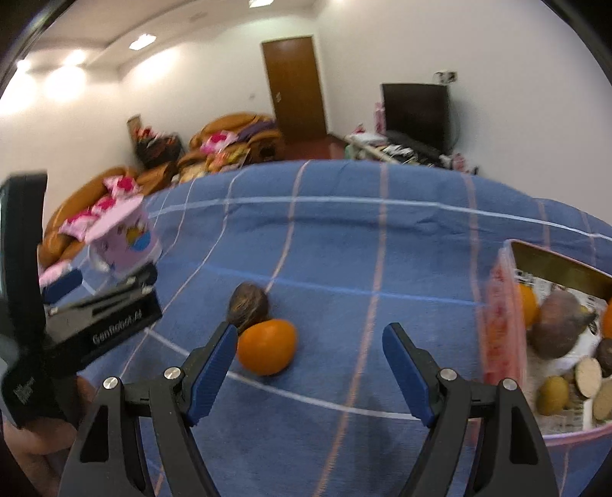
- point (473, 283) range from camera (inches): 7
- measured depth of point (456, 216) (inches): 7
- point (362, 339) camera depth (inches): 6
